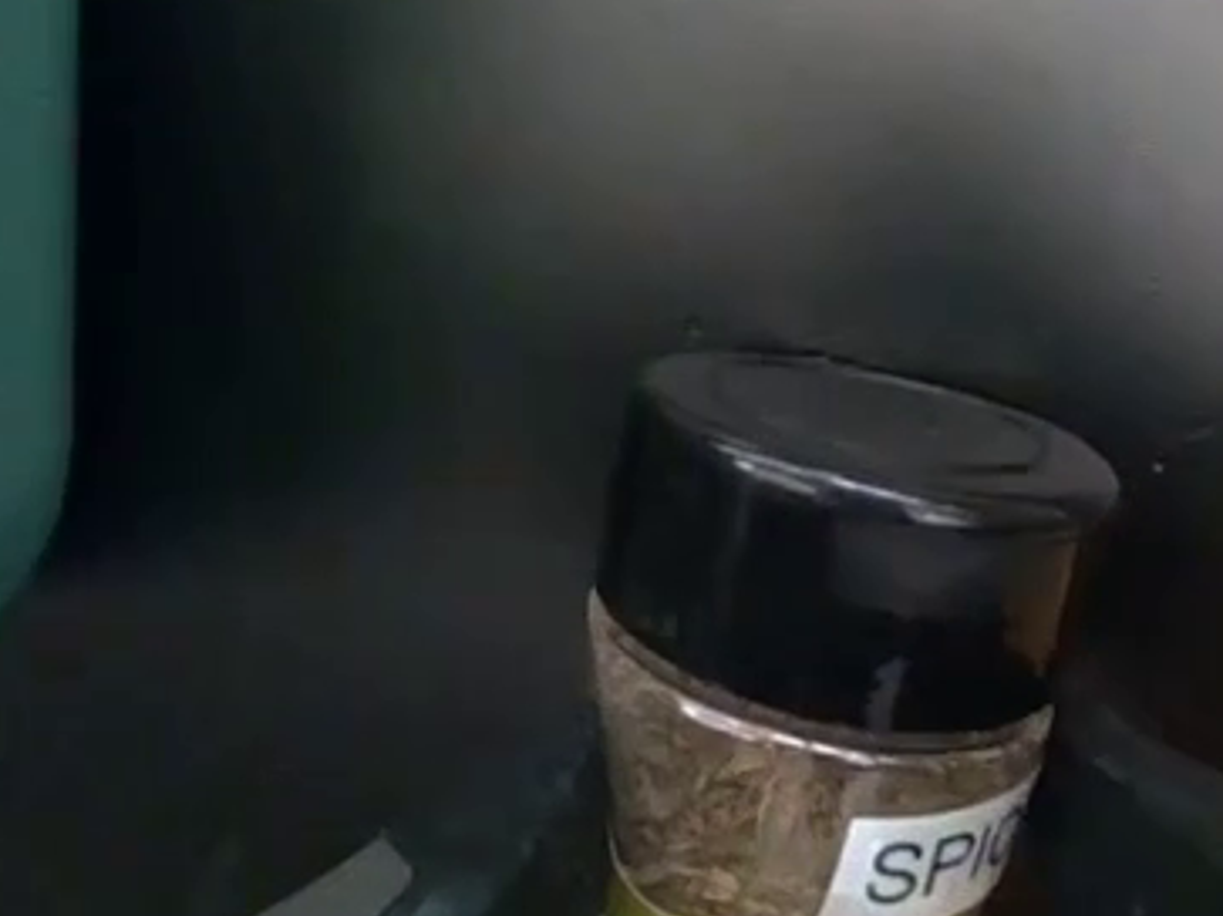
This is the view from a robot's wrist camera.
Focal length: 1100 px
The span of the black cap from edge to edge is thirty-eight millimetres.
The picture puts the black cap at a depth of eighty millimetres.
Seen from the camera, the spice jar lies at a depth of eighty-four millimetres.
